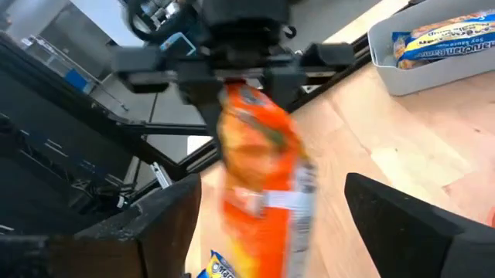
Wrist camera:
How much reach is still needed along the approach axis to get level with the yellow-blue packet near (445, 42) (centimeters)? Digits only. 29
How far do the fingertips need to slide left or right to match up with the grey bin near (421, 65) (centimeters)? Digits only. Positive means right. +26
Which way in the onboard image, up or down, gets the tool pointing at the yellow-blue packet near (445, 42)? up
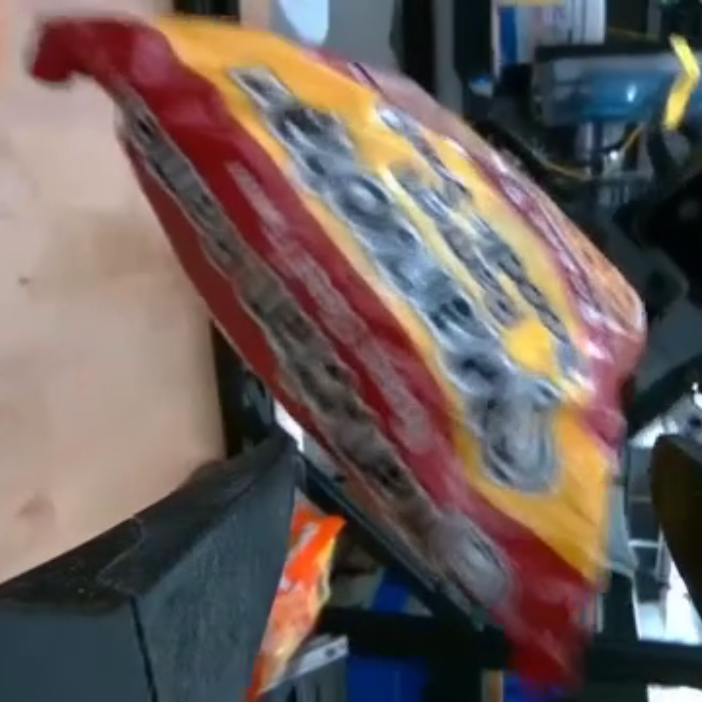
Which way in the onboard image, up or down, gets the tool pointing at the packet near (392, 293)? up
